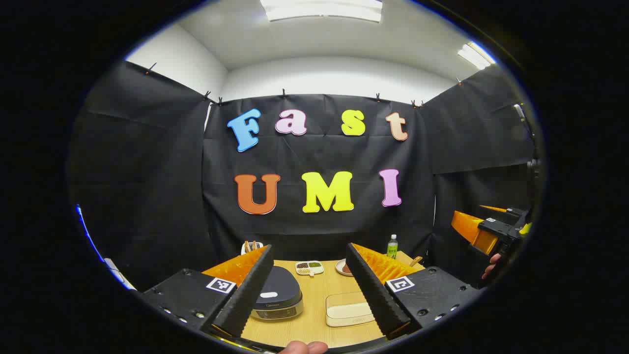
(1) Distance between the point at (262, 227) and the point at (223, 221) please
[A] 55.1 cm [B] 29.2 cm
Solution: B
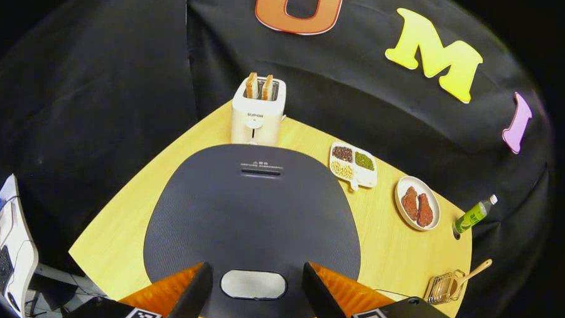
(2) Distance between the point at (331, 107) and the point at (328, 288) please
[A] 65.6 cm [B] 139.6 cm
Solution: A
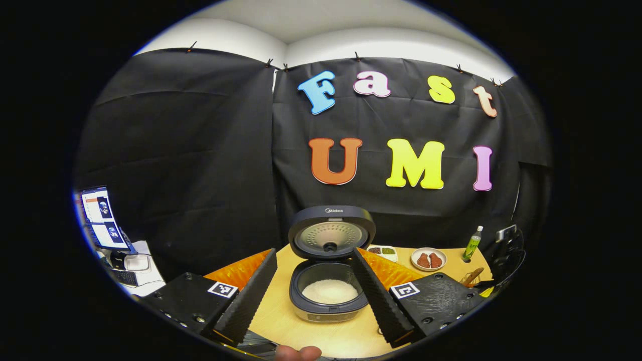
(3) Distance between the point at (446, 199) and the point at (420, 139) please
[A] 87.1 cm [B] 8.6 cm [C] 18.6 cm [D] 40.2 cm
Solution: D
